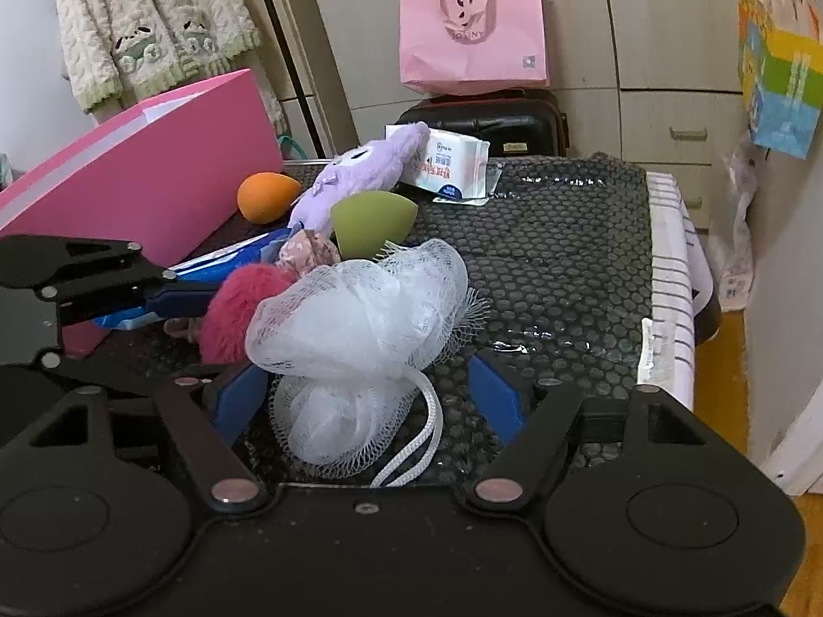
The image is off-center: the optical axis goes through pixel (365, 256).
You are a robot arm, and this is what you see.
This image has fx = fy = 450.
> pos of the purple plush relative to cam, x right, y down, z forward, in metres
(0.005, -0.066, 0.297)
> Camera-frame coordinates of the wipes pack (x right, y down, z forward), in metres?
(0.057, -0.065, 0.292)
